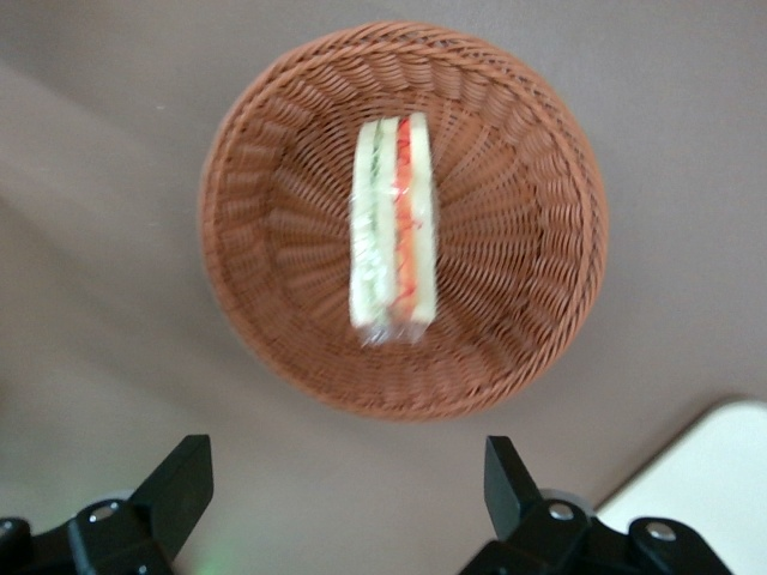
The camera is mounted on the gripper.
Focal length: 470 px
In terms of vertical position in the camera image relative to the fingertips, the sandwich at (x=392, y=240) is further up.
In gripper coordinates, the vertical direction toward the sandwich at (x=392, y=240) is up.
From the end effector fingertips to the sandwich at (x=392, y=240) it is 0.145 m.
